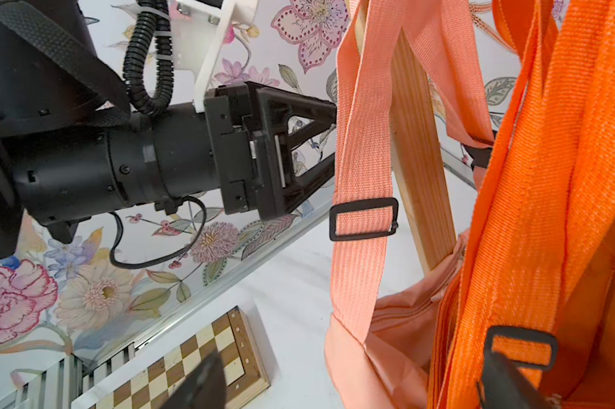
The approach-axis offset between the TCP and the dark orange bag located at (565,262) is 7.2 centimeters.
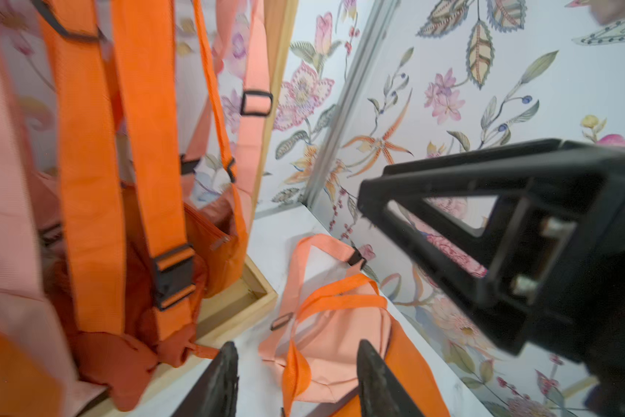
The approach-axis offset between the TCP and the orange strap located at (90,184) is 10.4 centimeters.
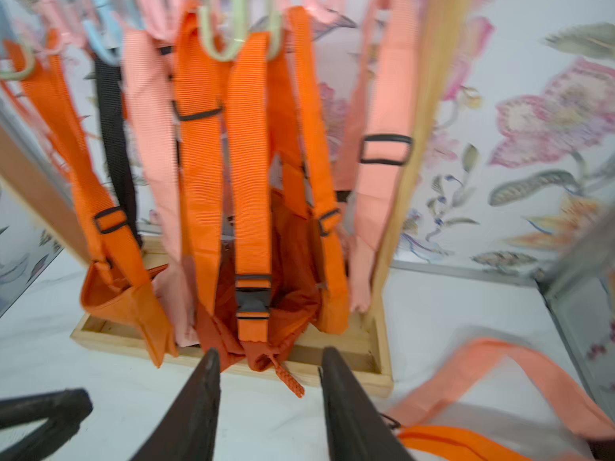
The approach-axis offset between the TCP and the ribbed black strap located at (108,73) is 21.7 centimeters.
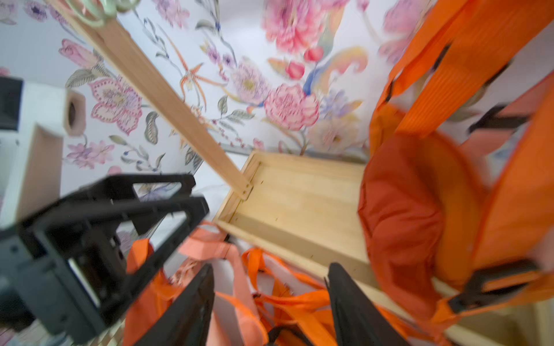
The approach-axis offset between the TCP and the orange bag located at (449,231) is 14.2 centimeters.
